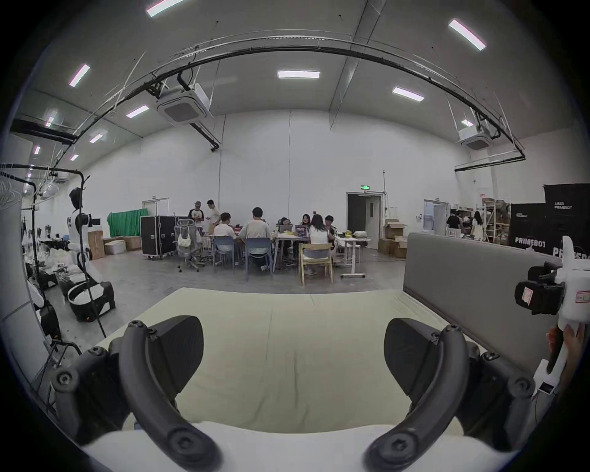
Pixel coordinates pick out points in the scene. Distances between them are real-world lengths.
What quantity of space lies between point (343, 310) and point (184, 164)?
7.487 metres

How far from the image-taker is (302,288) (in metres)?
2.775

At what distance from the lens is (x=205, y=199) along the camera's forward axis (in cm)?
592.3

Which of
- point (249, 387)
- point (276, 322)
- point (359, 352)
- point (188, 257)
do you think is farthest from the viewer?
point (188, 257)

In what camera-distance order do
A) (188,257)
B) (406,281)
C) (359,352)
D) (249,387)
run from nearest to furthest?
(249,387), (359,352), (406,281), (188,257)

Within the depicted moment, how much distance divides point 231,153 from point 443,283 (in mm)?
6894

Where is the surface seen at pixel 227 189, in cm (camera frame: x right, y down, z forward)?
(-247.9, -173.2, 592.4)

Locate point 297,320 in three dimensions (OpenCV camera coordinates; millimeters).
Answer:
(12, 506, 976)

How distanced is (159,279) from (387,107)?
28.537ft

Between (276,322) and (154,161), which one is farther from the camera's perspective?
(154,161)

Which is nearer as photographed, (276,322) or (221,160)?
(276,322)

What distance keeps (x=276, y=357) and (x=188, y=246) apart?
137.59 inches

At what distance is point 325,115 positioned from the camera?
5737mm

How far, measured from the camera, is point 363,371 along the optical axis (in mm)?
542

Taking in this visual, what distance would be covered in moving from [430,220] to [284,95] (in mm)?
6183

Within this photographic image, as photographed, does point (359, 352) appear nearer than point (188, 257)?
Yes

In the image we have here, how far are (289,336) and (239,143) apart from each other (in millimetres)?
6711

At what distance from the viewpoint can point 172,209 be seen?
589.7cm

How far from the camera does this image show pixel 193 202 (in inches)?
232.80

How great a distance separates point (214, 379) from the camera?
481 millimetres

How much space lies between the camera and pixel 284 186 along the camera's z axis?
19.612 feet

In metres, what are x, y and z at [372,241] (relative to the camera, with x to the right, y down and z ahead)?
(3.174, 0.196, 6.776)

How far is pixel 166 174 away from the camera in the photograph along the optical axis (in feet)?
18.815
